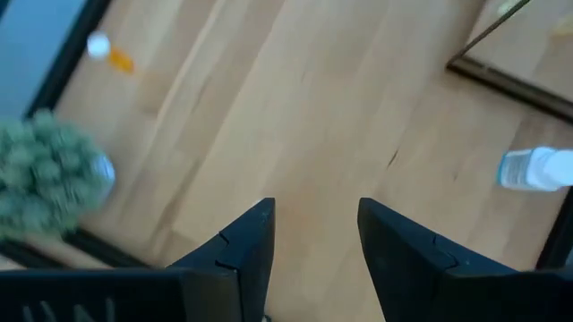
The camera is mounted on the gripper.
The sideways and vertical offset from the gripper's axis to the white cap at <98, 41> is 26.9 centimetres left and 7.8 centimetres up.
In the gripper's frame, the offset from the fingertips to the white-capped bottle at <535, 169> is 26.7 centimetres right, 6.1 centimetres down and 20.5 centimetres forward.
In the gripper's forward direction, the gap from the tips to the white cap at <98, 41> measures 32.3 centimetres.
